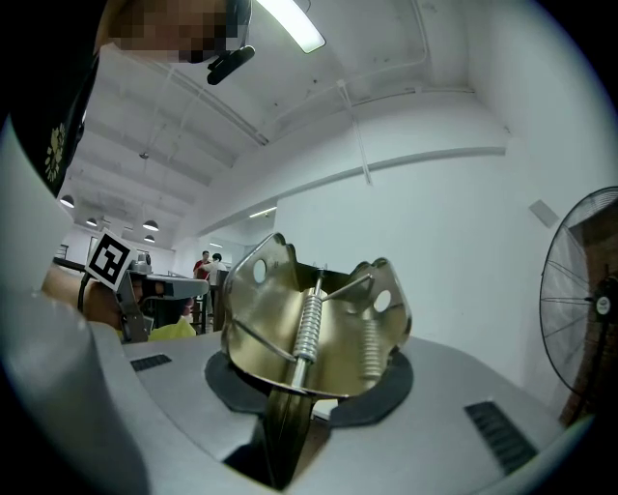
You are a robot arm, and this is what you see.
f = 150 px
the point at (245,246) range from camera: 478.7 cm
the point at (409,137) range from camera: 88.2 cm
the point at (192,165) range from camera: 296.5 cm
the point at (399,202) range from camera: 90.9 cm
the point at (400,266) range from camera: 82.4 cm
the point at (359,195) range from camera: 109.0 cm
